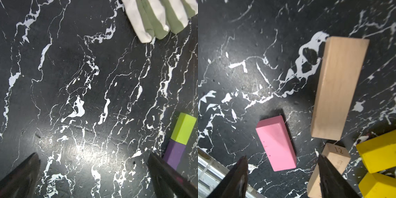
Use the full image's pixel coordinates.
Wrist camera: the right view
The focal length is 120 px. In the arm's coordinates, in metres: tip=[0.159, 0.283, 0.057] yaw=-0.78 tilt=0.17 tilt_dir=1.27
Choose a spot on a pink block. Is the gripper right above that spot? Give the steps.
Pink block: at (276, 143)
Going straight down, the gripper lands at: (286, 135)
Gap right in the picture: about -0.011 m
Gap up in the picture: about -0.008 m
Picture right, in the arm's axes = (cos(yaw), sin(yaw)) = (cos(-0.78), sin(-0.78)) = (0.711, -0.703)
Picture up, in the arm's axes = (-sin(yaw), cos(yaw)) = (0.703, 0.711)
Move = gap right * picture right + gap up * picture up = -0.011 * (0.711, -0.703) + (-0.008) * (0.703, 0.711) = (-0.013, 0.002) m
Target = tip + move = (0.159, 0.283) + (-0.013, 0.002) = (0.146, 0.285) m
Length of the move = sqrt((-0.013)^2 + 0.002^2) = 0.013 m
Lined up (within 0.02 m)? 0.013 < 0.02, so yes
